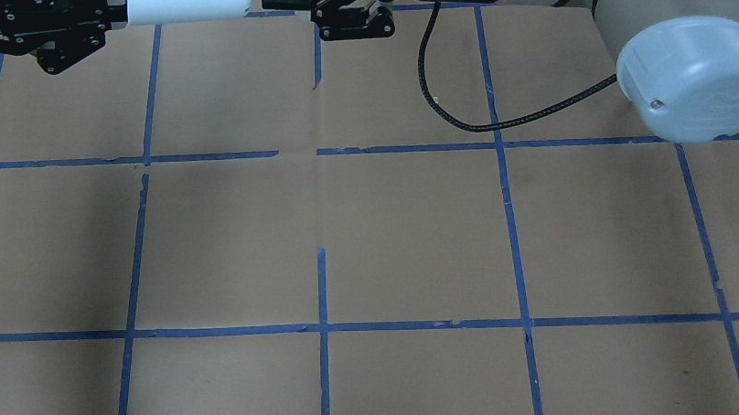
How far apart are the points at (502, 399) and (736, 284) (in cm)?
32.3
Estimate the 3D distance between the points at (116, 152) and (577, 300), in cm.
63.6
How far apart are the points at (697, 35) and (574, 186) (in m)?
0.511
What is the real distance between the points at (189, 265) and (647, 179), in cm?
61.0
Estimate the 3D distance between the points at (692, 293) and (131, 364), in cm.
69.0
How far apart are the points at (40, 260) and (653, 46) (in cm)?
74.6
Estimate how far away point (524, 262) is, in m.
0.804
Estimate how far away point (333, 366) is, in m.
0.766
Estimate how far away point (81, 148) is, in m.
0.907
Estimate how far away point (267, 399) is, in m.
0.752
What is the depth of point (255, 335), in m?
0.782
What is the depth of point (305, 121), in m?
0.905
